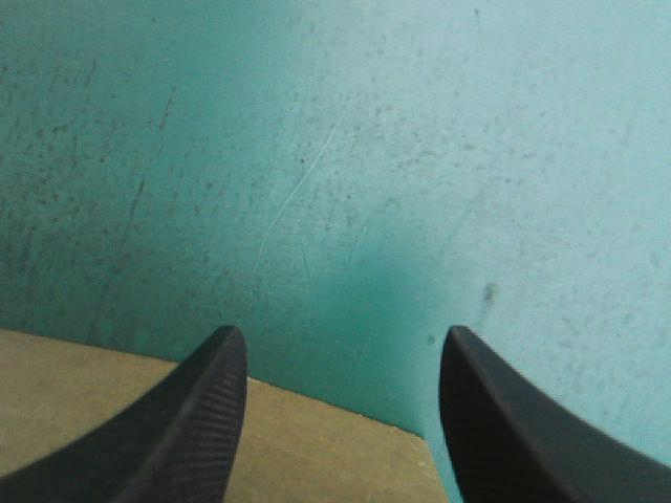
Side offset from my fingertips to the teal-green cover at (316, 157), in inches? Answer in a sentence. For the fingers to line up with the teal-green cover at (316, 157), the hand should shift 0.5 inches to the left.
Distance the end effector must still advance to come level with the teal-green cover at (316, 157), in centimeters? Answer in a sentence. The approach depth from the fingertips to the teal-green cover at (316, 157) is about 16.4 centimeters.
